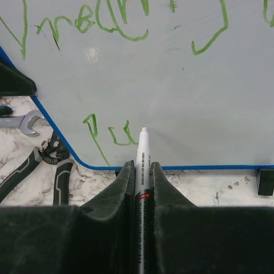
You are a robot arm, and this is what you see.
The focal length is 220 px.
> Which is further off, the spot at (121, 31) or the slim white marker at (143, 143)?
Probably the slim white marker at (143, 143).
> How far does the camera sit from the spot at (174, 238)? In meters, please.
Looks like 0.031 meters.
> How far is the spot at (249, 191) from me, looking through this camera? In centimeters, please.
Estimated at 21.3 centimeters.
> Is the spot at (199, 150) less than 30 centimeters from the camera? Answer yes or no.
yes
